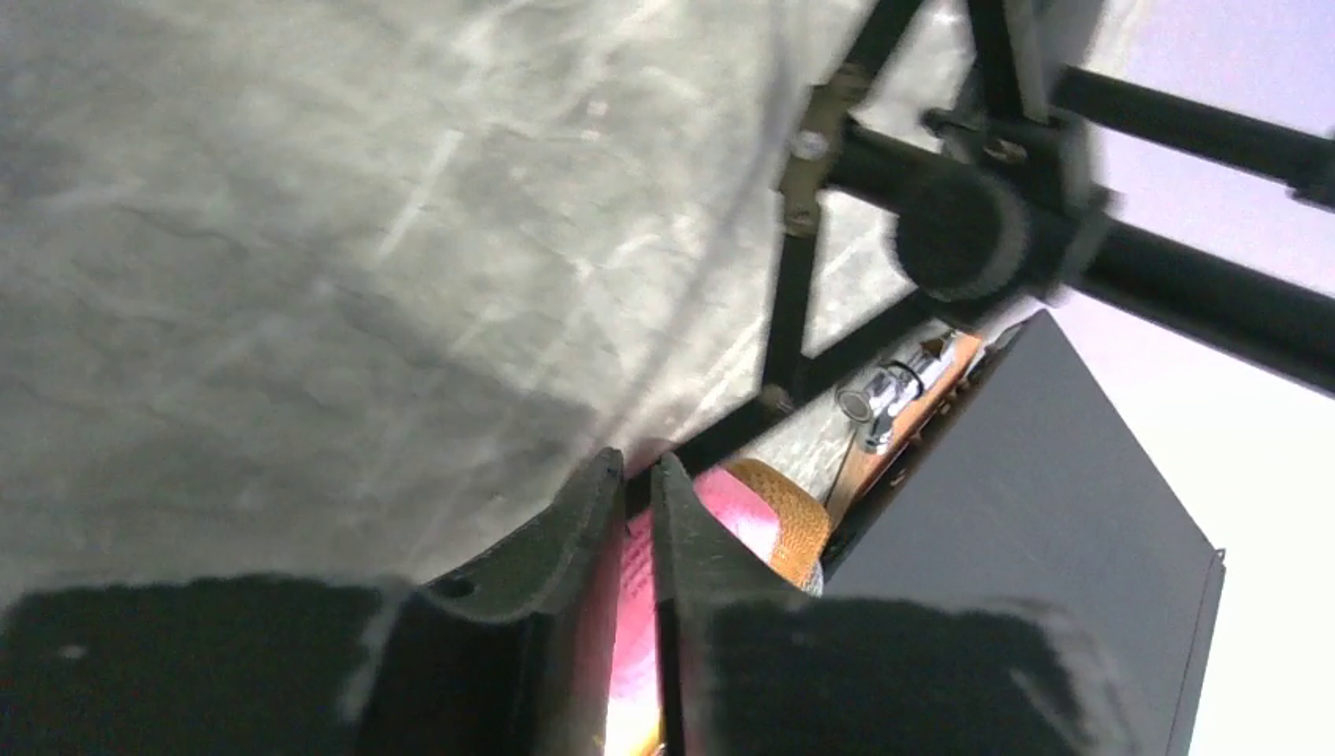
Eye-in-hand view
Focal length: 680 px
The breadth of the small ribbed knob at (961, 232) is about 2.1 centimeters.
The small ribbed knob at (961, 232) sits 11.4 centimeters from the camera.
